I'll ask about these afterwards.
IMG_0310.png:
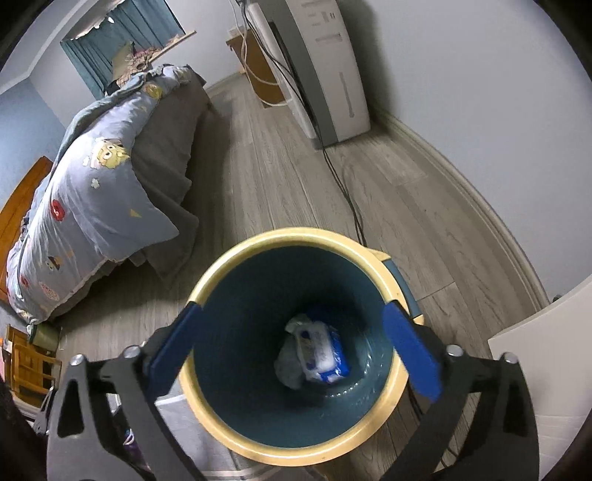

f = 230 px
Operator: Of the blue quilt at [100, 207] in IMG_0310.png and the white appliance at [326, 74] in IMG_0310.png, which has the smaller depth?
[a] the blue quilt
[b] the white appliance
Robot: a
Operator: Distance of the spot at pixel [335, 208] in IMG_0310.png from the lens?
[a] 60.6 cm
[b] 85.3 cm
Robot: a
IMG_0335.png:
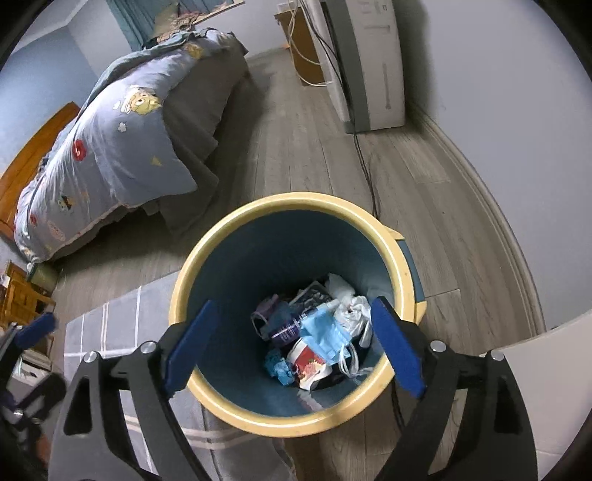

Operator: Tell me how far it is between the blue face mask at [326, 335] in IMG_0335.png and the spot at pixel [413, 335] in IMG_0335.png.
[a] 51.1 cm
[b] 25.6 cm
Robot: b
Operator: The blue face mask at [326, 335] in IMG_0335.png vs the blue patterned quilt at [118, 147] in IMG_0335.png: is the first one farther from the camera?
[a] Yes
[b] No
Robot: b
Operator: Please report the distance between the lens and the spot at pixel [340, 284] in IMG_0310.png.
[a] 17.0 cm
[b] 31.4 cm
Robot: b
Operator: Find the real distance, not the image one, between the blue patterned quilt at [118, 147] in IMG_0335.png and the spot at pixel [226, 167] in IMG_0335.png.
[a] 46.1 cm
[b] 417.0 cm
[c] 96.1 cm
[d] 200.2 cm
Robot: a
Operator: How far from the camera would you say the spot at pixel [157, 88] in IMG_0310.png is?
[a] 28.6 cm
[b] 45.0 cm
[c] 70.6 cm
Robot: c
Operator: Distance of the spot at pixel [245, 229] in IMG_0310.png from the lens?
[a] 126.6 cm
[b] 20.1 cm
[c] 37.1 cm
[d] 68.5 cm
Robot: d
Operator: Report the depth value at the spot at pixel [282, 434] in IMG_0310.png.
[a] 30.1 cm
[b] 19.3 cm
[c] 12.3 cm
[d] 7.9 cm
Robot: b
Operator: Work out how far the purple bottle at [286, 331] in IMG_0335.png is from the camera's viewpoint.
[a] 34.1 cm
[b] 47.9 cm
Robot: a
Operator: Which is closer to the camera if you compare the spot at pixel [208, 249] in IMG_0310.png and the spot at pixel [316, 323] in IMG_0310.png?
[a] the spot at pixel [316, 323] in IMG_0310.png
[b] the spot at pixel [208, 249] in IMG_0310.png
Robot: a
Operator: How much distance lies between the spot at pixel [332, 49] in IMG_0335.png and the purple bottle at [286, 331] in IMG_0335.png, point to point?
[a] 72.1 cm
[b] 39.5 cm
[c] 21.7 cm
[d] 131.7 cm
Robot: a
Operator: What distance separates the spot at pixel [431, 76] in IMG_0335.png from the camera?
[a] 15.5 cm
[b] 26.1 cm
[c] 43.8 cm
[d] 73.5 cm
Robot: c
